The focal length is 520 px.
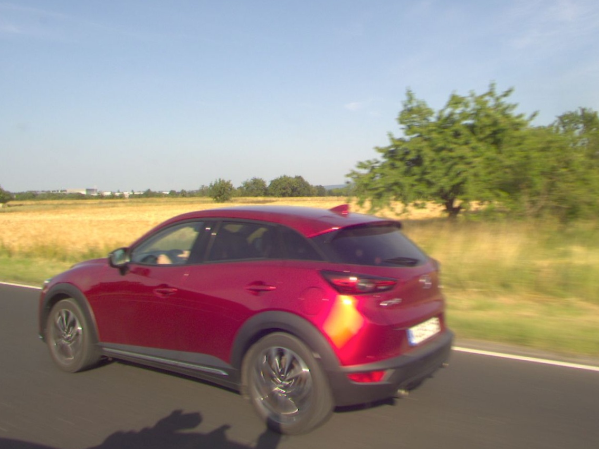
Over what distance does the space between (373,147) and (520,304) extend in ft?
37.7

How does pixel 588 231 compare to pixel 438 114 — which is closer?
pixel 588 231

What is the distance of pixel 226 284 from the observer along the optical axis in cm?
389

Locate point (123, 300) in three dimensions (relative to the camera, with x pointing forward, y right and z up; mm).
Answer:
(4454, -1441, -600)

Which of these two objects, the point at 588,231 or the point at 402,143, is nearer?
the point at 588,231

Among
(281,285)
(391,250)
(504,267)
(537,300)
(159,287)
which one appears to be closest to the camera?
(391,250)

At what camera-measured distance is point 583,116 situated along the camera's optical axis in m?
32.7

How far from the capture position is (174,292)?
4.14 metres

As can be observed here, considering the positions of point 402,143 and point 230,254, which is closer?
point 230,254

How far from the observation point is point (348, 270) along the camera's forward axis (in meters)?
3.33

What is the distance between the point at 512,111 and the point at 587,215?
6386 millimetres

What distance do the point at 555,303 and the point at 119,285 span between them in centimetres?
668

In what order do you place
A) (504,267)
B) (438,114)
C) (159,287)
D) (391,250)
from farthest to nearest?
(438,114)
(504,267)
(159,287)
(391,250)

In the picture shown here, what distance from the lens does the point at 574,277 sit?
333 inches

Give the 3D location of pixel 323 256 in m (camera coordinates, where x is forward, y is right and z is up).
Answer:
(3.54, 0.17, -0.21)

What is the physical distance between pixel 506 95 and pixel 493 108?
612 mm

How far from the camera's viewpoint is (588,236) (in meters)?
13.7

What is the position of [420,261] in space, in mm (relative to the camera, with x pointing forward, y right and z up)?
(3289, 780, -227)

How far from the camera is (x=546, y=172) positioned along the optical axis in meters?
15.0

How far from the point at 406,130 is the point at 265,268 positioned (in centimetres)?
1593

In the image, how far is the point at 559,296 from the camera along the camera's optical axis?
8294 mm

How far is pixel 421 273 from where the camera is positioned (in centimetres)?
322

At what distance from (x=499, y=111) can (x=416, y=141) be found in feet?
9.99
